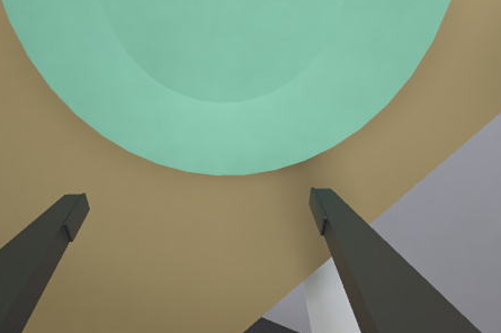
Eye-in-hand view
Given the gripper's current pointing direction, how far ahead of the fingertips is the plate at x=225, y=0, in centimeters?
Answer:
8.6cm
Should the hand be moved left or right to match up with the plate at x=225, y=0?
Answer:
right
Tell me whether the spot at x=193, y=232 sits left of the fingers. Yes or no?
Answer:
yes
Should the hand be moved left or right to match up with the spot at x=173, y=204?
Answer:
left
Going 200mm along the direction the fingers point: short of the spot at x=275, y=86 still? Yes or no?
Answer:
no
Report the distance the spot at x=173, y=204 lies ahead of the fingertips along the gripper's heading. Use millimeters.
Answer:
97mm
